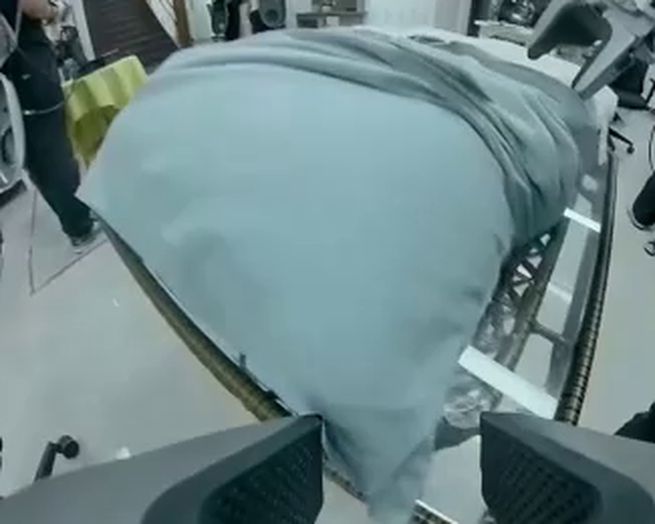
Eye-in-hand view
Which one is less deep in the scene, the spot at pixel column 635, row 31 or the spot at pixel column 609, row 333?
the spot at pixel column 635, row 31
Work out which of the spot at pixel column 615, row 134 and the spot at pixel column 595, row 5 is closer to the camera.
the spot at pixel column 595, row 5
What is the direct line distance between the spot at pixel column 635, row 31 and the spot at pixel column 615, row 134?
272.0cm
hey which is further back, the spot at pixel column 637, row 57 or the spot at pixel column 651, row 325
the spot at pixel column 651, row 325
